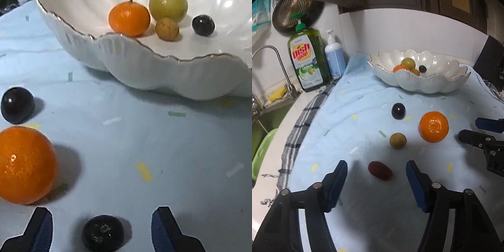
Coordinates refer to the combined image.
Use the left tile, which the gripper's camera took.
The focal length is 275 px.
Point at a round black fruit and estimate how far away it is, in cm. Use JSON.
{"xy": [103, 234], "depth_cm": 13.4}
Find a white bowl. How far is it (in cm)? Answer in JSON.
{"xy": [187, 83], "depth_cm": 17.4}
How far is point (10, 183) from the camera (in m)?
0.140
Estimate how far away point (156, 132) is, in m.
0.196
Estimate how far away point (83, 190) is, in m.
0.165
